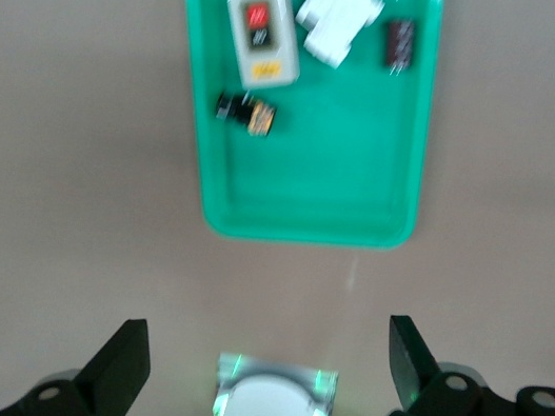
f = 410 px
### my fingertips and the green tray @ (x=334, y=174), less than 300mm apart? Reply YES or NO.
NO

